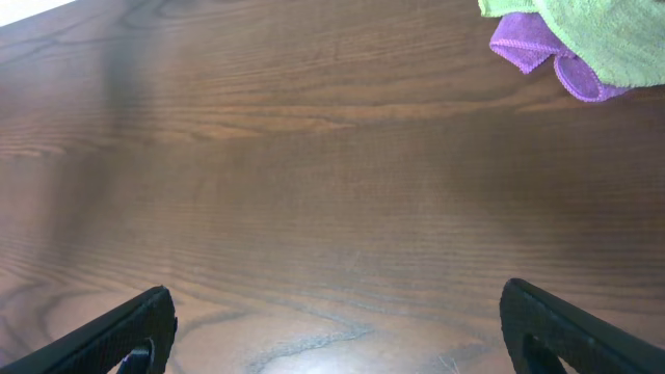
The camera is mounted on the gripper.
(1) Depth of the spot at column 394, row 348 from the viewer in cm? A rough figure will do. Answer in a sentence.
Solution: In this image, the depth of the spot at column 394, row 348 is roughly 25 centimetres.
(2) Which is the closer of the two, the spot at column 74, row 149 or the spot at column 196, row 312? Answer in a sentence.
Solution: Measured from the camera, the closer of the spot at column 74, row 149 and the spot at column 196, row 312 is the spot at column 196, row 312.
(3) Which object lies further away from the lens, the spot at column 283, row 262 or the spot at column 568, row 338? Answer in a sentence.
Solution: Of the spot at column 283, row 262 and the spot at column 568, row 338, the one farther from the camera is the spot at column 283, row 262.
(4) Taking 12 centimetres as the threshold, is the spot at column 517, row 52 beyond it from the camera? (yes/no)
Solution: yes
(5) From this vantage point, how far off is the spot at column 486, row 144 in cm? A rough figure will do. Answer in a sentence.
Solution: The camera sees the spot at column 486, row 144 at a depth of 27 centimetres.
